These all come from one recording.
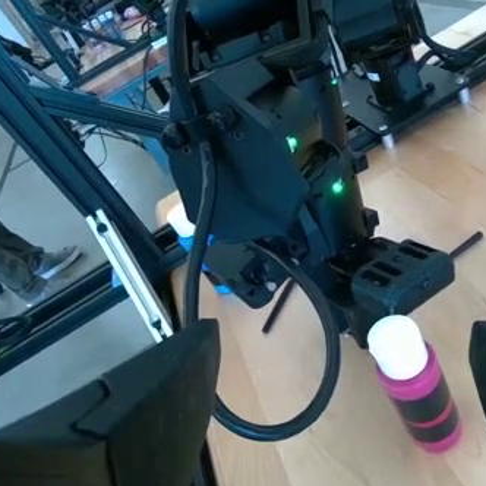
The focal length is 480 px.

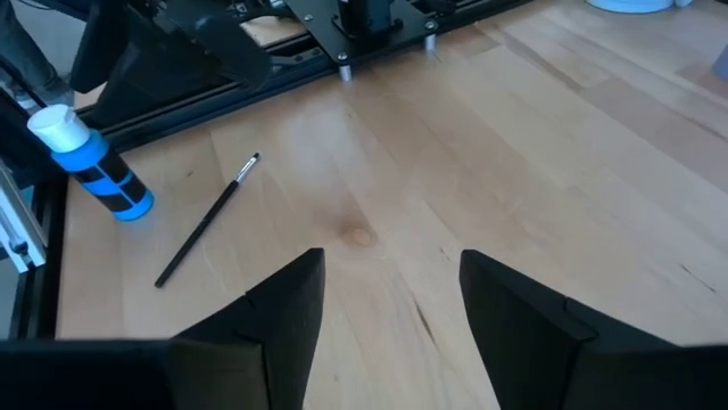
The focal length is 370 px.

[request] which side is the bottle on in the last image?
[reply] Left
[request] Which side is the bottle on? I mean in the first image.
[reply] Right
